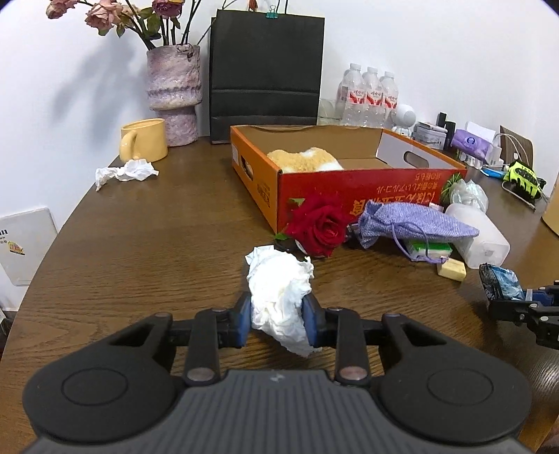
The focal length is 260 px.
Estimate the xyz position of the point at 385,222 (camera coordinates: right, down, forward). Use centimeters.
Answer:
(9.6, -1.0, 22.1)

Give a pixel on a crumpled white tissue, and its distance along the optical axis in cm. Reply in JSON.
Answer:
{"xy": [280, 297], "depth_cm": 14.3}

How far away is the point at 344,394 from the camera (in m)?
0.051

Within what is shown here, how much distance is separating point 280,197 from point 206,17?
591mm

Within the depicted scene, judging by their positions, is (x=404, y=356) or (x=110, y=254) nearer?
(x=404, y=356)

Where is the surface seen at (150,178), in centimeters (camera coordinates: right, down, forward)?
(-21.4, -9.1, 39.3)

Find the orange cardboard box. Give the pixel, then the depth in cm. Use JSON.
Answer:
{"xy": [349, 182], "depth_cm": 26.0}

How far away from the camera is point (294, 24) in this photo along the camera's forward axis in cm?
45.9

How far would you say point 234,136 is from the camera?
0.375 metres

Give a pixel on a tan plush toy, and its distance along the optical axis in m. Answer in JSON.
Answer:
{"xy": [304, 161], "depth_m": 0.325}

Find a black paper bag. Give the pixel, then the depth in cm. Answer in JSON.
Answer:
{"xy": [266, 70], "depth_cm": 50.9}

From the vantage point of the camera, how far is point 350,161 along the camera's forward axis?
0.506 m

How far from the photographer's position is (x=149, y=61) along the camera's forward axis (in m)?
0.428

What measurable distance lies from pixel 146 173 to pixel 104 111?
14.87 inches

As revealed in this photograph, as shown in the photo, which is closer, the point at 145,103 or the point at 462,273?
the point at 462,273

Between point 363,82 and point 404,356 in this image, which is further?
point 363,82

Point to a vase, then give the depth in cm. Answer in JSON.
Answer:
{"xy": [175, 91], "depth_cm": 47.1}

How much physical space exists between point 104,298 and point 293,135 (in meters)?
0.396

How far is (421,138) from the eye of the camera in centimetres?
78.4

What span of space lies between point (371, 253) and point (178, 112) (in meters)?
0.503

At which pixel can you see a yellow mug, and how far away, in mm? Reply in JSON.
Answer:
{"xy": [145, 140], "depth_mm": 431}

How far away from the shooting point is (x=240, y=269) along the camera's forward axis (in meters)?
0.231

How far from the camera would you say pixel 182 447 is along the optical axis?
3.4cm
